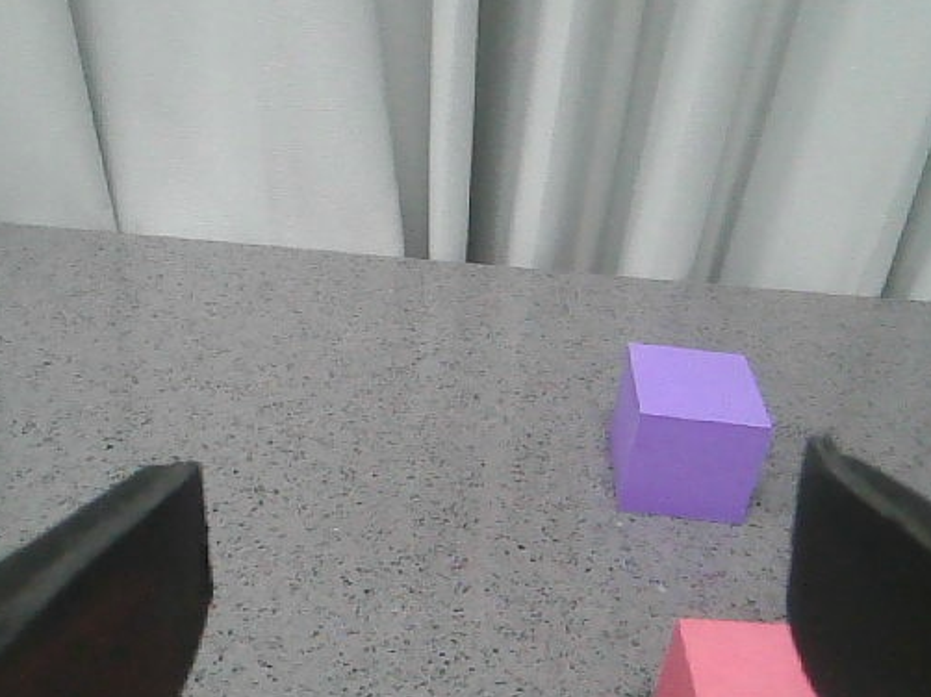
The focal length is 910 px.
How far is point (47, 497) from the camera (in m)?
0.413
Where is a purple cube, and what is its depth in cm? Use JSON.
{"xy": [690, 427], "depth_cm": 41.4}
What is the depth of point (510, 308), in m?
0.601
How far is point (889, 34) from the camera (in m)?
0.582
